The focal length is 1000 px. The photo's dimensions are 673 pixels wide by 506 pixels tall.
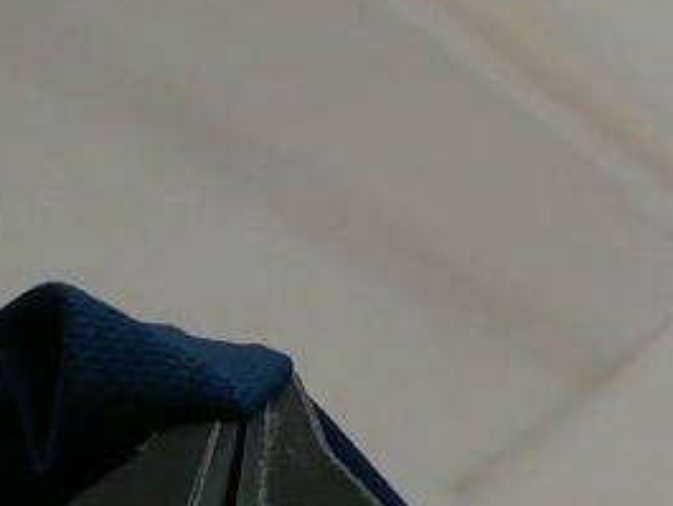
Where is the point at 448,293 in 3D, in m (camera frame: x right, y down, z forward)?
(0.114, 0.042, 1.030)

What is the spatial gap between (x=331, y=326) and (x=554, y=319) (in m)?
0.25

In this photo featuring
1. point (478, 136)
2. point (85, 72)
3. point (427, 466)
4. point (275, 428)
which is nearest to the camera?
point (275, 428)

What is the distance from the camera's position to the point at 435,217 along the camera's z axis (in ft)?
3.15

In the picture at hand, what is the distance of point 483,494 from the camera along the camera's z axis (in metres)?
1.25

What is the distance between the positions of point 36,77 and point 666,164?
2.075 feet

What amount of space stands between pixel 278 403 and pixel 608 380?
1101 millimetres

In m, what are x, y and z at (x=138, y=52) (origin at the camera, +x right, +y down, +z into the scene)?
(-0.157, -0.158, 0.786)

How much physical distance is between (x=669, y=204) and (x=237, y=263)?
1.453 ft

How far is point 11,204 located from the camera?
86.1 cm

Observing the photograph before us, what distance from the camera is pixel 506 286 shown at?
1.04 m

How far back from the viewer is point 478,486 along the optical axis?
1.26m

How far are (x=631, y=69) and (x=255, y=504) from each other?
93.4 centimetres

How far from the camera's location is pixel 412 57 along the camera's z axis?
2.747 ft

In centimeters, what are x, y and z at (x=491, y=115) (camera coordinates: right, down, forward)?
(13.6, -12.0, 89.1)

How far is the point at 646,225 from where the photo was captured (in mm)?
1015

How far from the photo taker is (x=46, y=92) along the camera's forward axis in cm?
79.4

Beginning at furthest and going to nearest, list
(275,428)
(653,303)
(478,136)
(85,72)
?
(653,303)
(478,136)
(85,72)
(275,428)

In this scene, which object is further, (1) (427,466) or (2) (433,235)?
(1) (427,466)

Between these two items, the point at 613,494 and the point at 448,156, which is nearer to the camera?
the point at 448,156

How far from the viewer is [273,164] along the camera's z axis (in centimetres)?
88.2

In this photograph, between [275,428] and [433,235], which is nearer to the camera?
[275,428]

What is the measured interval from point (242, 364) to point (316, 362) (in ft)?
3.08
